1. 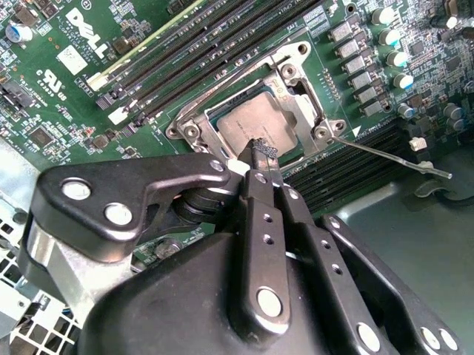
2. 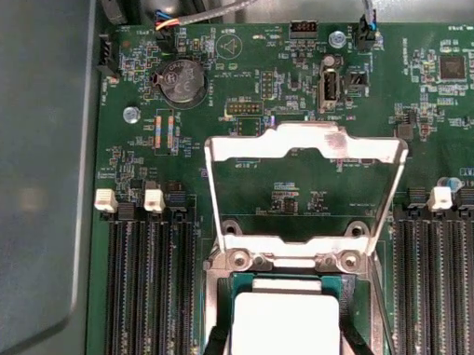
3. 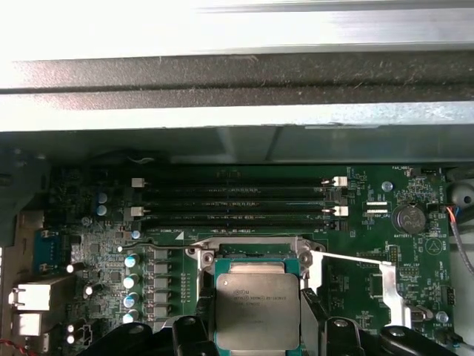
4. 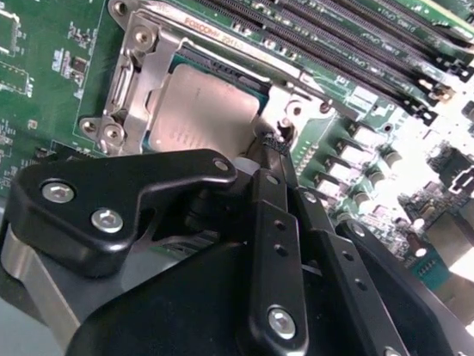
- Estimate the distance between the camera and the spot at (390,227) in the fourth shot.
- The camera is separated from the spot at (390,227) in the fourth shot by 187 millimeters.
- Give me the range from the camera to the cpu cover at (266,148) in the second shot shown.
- The z-distance from the camera to the cpu cover at (266,148) in the second shot shown is 112 millimeters.
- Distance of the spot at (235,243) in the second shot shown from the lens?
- Seen from the camera, the spot at (235,243) in the second shot shown lies at a depth of 152 millimeters.
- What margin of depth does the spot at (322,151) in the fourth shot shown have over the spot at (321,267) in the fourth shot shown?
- The additional distance from the camera to the spot at (322,151) in the fourth shot shown, beyond the spot at (321,267) in the fourth shot shown, is 72 millimeters.
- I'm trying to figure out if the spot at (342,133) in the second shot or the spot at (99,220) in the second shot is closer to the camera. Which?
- Comparing the spot at (342,133) in the second shot and the spot at (99,220) in the second shot, the smaller distance from the camera belongs to the spot at (342,133) in the second shot.
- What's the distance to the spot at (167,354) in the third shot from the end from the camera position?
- Seen from the camera, the spot at (167,354) in the third shot from the end lies at a depth of 157 millimeters.
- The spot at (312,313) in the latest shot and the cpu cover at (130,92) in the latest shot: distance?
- A string stretched from the spot at (312,313) in the latest shot to the cpu cover at (130,92) in the latest shot would measure 115 millimeters.
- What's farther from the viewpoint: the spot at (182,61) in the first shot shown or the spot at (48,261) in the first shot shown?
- Between the spot at (182,61) in the first shot shown and the spot at (48,261) in the first shot shown, the object deeper in the scene is the spot at (182,61) in the first shot shown.
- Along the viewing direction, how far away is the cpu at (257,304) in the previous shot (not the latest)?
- The depth of the cpu at (257,304) in the previous shot (not the latest) is 145 millimeters.
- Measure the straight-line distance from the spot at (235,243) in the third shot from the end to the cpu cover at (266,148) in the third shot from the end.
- Taking depth into account, the spot at (235,243) in the third shot from the end and the cpu cover at (266,148) in the third shot from the end are 55 millimeters apart.
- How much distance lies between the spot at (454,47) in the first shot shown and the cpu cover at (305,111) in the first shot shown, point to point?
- A straight line from the spot at (454,47) in the first shot shown to the cpu cover at (305,111) in the first shot shown would be 97 millimeters long.
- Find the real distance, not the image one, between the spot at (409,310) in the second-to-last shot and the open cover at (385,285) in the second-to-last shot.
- The segment joining the spot at (409,310) in the second-to-last shot and the open cover at (385,285) in the second-to-last shot has a length of 17 millimeters.
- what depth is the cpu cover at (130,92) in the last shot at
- Relative to the camera, the cpu cover at (130,92) in the last shot sits at a depth of 146 millimeters.
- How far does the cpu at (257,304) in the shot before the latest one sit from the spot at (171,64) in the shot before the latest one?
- The direct distance between the spot at (171,64) in the shot before the latest one and the cpu at (257,304) in the shot before the latest one works out to 118 millimeters.
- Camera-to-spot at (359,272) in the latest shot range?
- Looking through the camera, the spot at (359,272) in the latest shot is about 88 millimeters away.
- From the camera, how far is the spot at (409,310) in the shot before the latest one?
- The range from the camera to the spot at (409,310) in the shot before the latest one is 151 millimeters.
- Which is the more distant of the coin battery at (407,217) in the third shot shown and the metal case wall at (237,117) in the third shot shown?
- Comparing the coin battery at (407,217) in the third shot shown with the metal case wall at (237,117) in the third shot shown, the object at greater depth is the coin battery.
